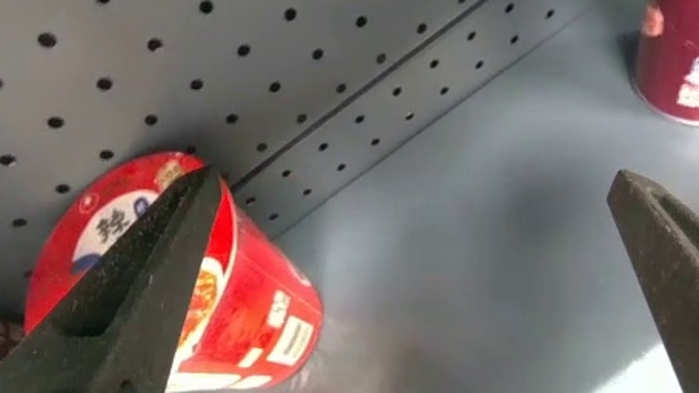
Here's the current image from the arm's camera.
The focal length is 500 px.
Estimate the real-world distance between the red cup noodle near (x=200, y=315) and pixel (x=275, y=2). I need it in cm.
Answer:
12.7 centimeters
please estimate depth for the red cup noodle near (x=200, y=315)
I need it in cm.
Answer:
17.8 centimeters
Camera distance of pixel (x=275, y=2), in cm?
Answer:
21.0 centimeters
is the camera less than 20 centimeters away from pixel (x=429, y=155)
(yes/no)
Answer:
no
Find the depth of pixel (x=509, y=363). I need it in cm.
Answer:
22.4 centimeters
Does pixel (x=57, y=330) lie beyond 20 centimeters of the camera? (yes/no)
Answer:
no
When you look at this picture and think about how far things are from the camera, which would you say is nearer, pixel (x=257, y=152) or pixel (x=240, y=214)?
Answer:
pixel (x=240, y=214)
